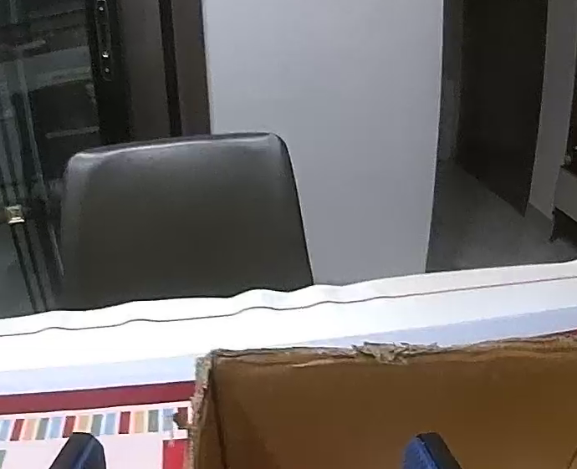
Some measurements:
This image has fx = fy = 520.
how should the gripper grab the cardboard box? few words Pinch a wall gently, avoid torn edges
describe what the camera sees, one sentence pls An open cardboard box sits on a table with a white, red and multicolored striped cover, with a dark chair, a pale wall and a doorway behind it, and two gripper tips showing at the bottom.
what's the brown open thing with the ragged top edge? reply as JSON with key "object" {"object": "cardboard box"}
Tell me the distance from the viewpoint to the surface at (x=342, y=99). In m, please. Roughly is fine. 1.24
